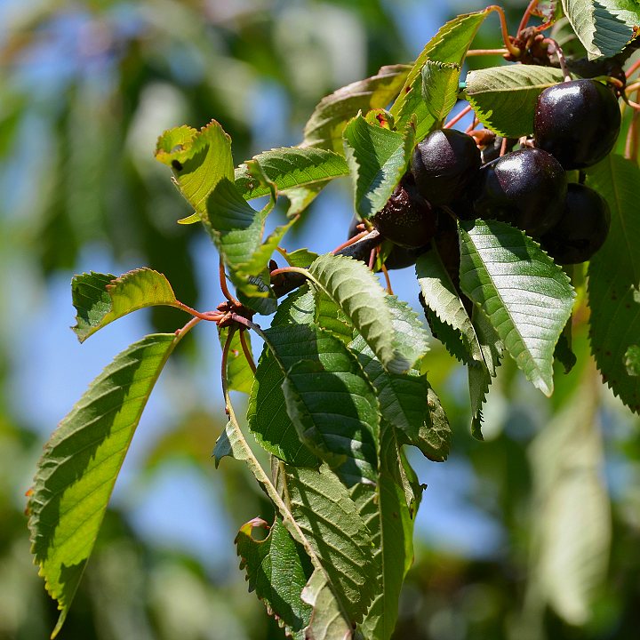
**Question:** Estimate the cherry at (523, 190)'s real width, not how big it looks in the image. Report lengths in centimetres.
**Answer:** roughly 2.3 cm

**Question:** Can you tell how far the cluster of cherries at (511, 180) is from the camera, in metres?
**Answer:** roughly 0.361 m

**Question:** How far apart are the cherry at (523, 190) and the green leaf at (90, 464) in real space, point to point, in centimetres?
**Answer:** roughly 13.3 cm

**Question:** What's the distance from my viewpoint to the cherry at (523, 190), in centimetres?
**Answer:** roughly 35.9 cm

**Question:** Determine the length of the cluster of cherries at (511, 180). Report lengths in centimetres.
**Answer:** roughly 6.6 cm

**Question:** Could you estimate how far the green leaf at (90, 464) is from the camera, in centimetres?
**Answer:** roughly 37.6 cm

